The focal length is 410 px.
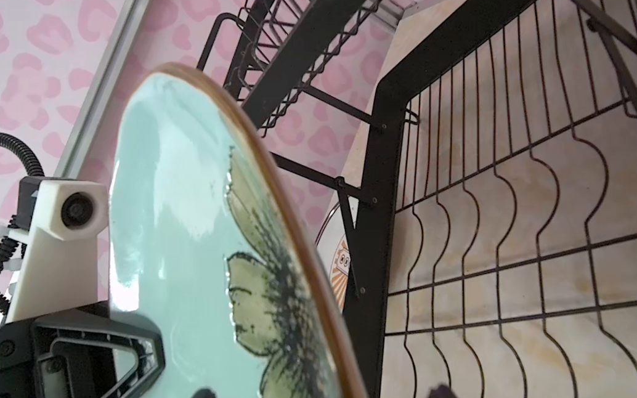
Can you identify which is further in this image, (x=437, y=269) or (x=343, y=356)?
(x=437, y=269)

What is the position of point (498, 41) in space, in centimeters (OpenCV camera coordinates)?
(18.6, -15.3, 42.1)

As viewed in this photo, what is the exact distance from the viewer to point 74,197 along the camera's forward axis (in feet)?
0.793

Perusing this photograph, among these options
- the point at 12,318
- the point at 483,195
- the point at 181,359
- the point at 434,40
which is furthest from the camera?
the point at 434,40

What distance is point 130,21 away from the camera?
0.601m

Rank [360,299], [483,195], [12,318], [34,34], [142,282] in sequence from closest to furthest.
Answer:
[142,282]
[12,318]
[483,195]
[360,299]
[34,34]

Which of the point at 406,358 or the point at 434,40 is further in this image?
the point at 434,40

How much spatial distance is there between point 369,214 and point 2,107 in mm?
557

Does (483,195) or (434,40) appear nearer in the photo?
(483,195)

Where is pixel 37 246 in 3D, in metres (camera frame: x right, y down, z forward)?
(-0.159, 0.024, 0.234)

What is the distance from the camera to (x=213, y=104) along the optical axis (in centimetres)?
10.2

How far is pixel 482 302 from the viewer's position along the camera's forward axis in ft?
1.110

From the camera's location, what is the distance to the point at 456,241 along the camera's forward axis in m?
0.384

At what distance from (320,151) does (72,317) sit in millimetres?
588

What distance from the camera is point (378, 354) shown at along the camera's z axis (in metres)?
0.418

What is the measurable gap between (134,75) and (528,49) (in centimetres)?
55.9

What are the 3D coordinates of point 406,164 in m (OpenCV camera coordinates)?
(0.106, -0.040, 0.497)

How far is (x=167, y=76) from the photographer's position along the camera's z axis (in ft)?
0.423

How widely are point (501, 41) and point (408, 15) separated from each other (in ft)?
1.137

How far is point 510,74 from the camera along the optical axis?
15.37 inches

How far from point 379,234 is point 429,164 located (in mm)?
92

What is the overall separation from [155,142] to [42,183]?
126 mm

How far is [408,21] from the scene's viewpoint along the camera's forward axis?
0.679 metres
